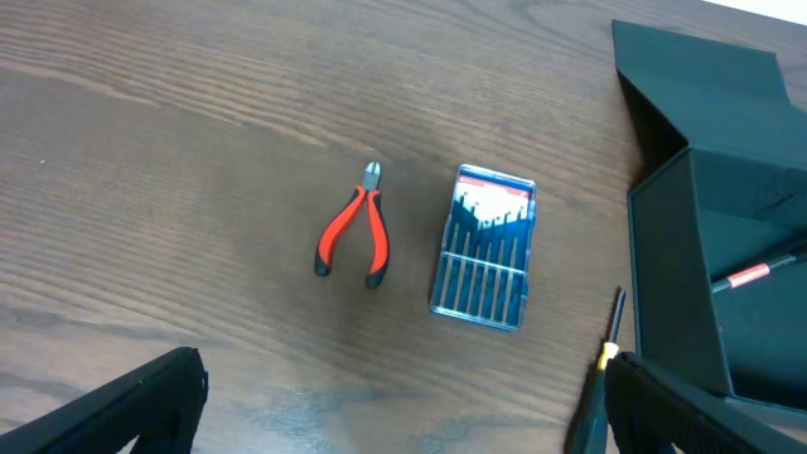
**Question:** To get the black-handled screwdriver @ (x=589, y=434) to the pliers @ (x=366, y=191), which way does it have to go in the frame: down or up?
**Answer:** up

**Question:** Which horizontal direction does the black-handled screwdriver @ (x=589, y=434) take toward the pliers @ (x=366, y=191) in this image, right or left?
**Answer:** left

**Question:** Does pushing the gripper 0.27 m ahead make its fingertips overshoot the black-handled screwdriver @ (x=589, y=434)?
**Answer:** yes

